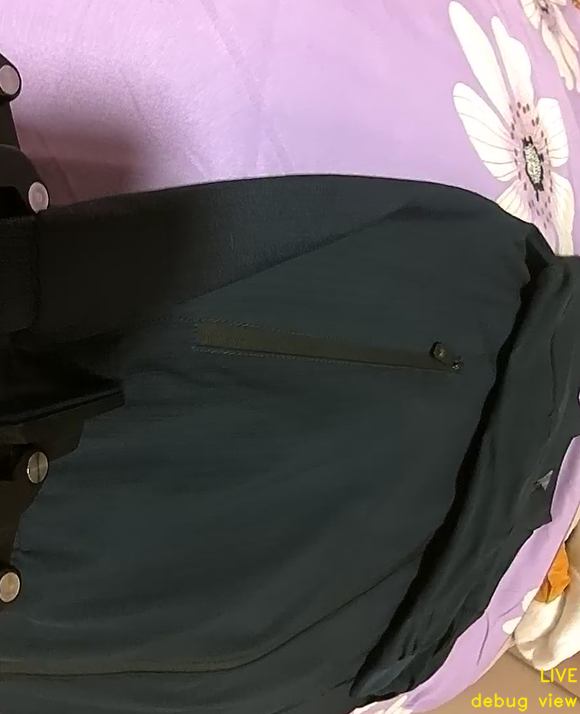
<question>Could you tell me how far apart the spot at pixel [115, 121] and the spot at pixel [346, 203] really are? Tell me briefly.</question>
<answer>Estimated: 8.8 centimetres.</answer>
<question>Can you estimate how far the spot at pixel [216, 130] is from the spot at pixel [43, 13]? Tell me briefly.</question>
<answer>Just about 7.4 centimetres.</answer>
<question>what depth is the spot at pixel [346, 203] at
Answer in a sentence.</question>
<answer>The camera is 14.7 centimetres from the spot at pixel [346, 203].</answer>
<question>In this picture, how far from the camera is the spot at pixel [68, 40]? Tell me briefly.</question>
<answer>Maybe 8.2 centimetres.</answer>
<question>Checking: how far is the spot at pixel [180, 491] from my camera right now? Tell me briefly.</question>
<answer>Looks like 13.8 centimetres.</answer>
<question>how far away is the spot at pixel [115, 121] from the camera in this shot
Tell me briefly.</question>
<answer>Looks like 10.0 centimetres.</answer>
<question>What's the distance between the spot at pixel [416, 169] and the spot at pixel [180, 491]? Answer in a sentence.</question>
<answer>I'd say 17.9 centimetres.</answer>
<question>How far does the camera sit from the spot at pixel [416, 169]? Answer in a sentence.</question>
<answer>It's about 17.9 centimetres away.</answer>
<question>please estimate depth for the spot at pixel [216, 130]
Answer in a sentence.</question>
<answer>I'd say 12.0 centimetres.</answer>
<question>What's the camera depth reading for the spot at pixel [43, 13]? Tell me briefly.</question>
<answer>7.4 centimetres from the camera.</answer>
